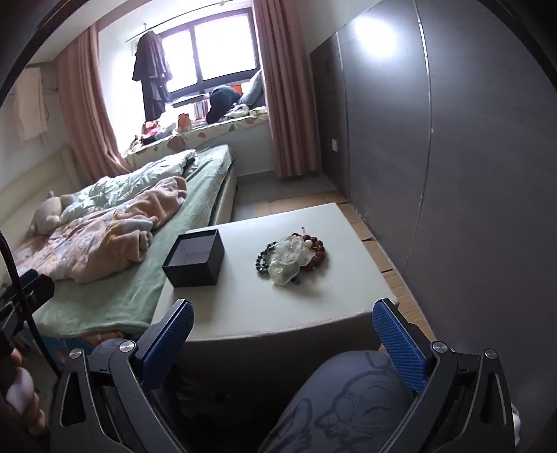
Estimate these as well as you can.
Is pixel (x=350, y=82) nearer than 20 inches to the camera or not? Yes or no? no
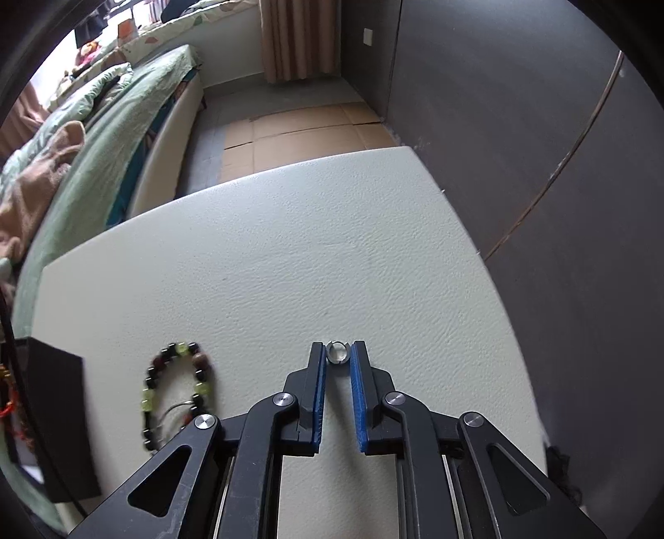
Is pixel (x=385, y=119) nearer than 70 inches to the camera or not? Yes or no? yes
